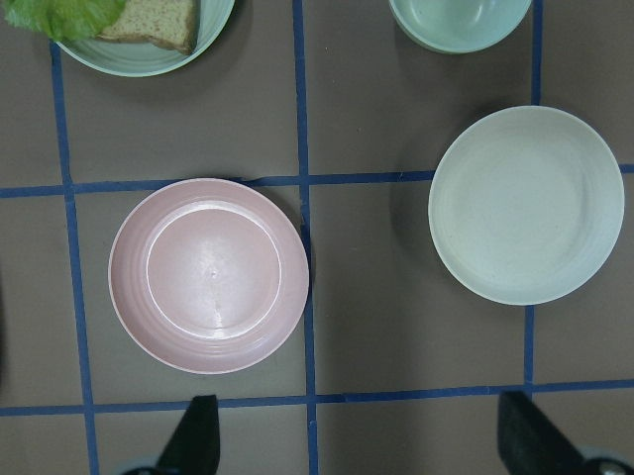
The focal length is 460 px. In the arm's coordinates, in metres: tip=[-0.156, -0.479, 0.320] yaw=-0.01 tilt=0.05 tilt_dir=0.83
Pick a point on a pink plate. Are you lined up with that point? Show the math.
Pink plate: at (208, 274)
Going straight down, the gripper lands at: (322, 270)
Gap right in the image ~ -0.122 m
Gap up in the image ~ -0.001 m
Image right, in the arm's axes = (cos(yaw), sin(yaw)) = (cos(-0.01), sin(-0.01)) = (1.000, -0.010)
Image up, in the arm's axes = (-sin(yaw), cos(yaw)) = (0.010, 1.000)
Move = gap right * image right + gap up * image up = -0.122 * (1.000, -0.010) + (-0.001) * (0.010, 1.000) = (-0.122, 0.000) m
New position = tip + move = (-0.156, -0.479) + (-0.122, 0.000) = (-0.278, -0.479) m
Distance to move = sqrt((-0.122)**2 + 0.000**2) = 0.122 m
Lined up (within 0.02 m)? 0.122 >= 0.02, so no
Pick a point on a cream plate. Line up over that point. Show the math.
Cream plate: at (525, 204)
Going straight down, the gripper lands at: (322, 270)
Gap right in the image ~ 0.215 m
Gap up in the image ~ 0.066 m
Image right, in the arm's axes = (cos(yaw), sin(yaw)) = (cos(-0.01), sin(-0.01)) = (1.000, -0.010)
Image up, in the arm's axes = (-sin(yaw), cos(yaw)) = (0.010, 1.000)
Move = gap right * image right + gap up * image up = 0.215 * (1.000, -0.010) + 0.066 * (0.010, 1.000) = (0.216, 0.064) m
New position = tip + move = (-0.156, -0.479) + (0.216, 0.064) = (0.060, -0.415) m
Distance to move = sqrt(0.216**2 + 0.064**2) = 0.225 m
Lined up to begin with (within 0.02 m)? 0.225 >= 0.02, so no
